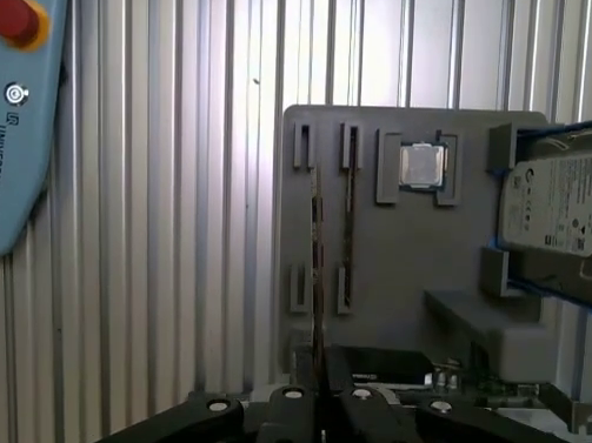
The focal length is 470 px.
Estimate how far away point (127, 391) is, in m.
0.387
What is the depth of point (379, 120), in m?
0.358
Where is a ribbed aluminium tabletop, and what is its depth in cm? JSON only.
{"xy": [178, 242], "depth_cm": 37.5}
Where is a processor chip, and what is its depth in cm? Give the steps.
Location: (423, 166)
Opposite edges: (418, 189), (424, 144)
Apparent size = √((424 − 418)² + (189 − 144)²) = 45 px
Real size ≈ 3.5 cm
Depth = focal length × real size ÷ apparent size = 470 × 3.5 ÷ 45 = 36.6 cm
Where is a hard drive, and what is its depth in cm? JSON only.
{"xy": [577, 223], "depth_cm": 26.6}
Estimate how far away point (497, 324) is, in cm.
25.2
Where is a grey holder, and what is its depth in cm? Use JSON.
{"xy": [400, 288], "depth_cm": 37.0}
